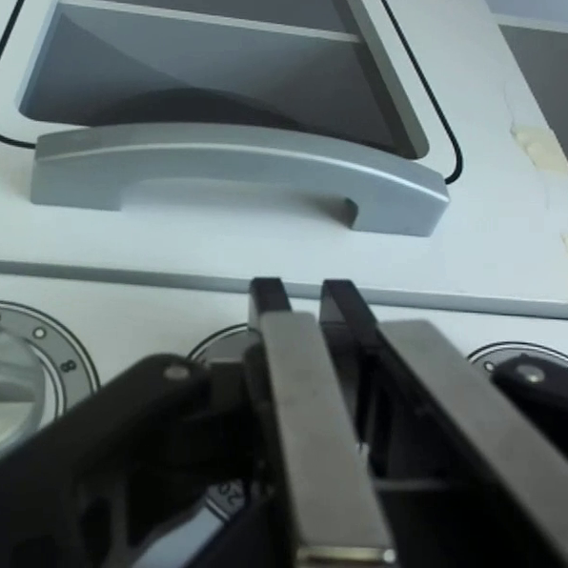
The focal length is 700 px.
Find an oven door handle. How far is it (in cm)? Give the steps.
Position in the image: (91, 159)
Edge pixels: (35, 156), (446, 190)
Size in the image = √((446 - 35)² + (190 - 156)²) = 412 px
Actual size ≈ 12.0 cm
Depth = focal length · actual size / size in the image = 700 · 12.0 / 412 = 20.4 cm
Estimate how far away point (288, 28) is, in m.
0.299
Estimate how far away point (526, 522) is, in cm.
8.1
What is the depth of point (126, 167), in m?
0.193
